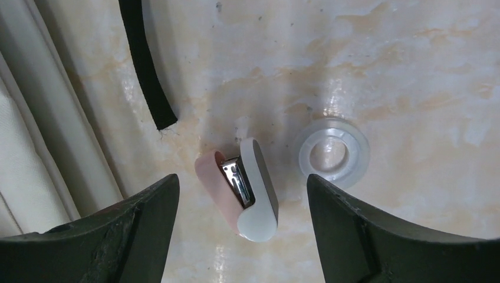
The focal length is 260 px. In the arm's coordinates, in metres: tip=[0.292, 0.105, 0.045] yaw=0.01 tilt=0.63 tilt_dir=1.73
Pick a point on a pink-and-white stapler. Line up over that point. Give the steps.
Pink-and-white stapler: pixel (259, 194)
Spot straight below the gripper: (244, 175)
Error right in the image: about 0.010 m
Error up in the image: about -0.013 m
Image right, in the arm's axes = (cos(yaw), sin(yaw)) = (cos(0.01), sin(0.01)) = (1.000, 0.010)
Image up, in the arm's axes = (-sin(yaw), cos(yaw)) = (-0.010, 1.000)
Move = error right * image right + error up * image up = 0.010 * (1.000, 0.010) + (-0.013) * (-0.010, 1.000) = (0.010, -0.013) m
Goal = tip + move = (0.292, 0.105) + (0.010, -0.013) = (0.302, 0.092) m
Distance to move = sqrt(0.010^2 + (-0.013)^2) = 0.016 m
Lined up already (within 0.02 m)? 0.016 < 0.02, so yes
